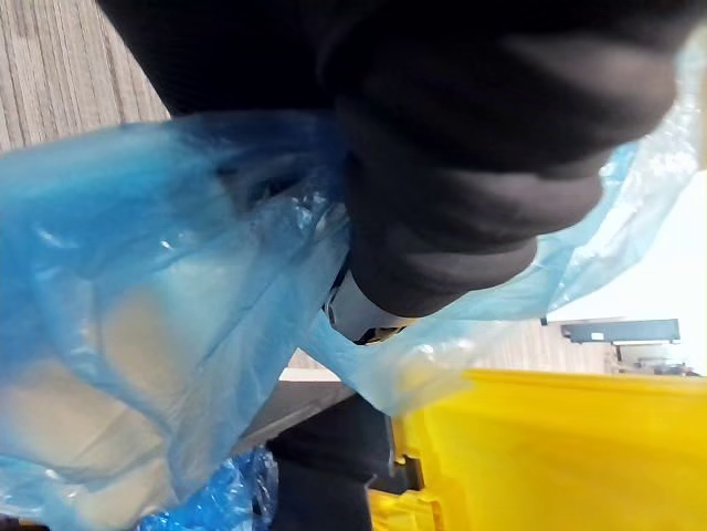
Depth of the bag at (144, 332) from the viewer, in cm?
13 cm
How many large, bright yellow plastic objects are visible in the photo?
One large, bright yellow plastic object is visible.
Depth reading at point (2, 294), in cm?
10 cm
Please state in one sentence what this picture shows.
The picture shows a close view of translucent blue plastic gathered beneath a dark, ribbed form, with a bright yellow plastic object nearby.
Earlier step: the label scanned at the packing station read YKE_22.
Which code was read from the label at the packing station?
The label read YKE_22.
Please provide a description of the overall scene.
Translucent blue plastic spreads across the left and centre of the view, with pale tan shapes visible through it on the left, and a dark, ribbed form occupies the upper part. A bright yellow plastic object lies at the lower right, and crumpled blue plastic is visible near the bottom. The background includes a light, streaked surface and a bright white area.
